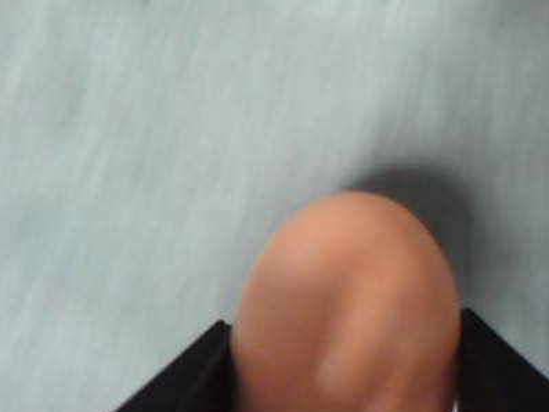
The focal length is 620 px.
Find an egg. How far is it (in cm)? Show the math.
Location: (347, 322)
Edge pixels: (233, 356), (455, 356)
Apparent span = 455 - 233 = 222 px
Actual span: about 3.6 cm
Distance = focal length * actual span / apparent span = 620 * 3.6 / 222 = 10.1 cm
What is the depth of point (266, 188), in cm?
14.2
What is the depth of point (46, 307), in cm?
14.8
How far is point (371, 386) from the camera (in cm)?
9.3
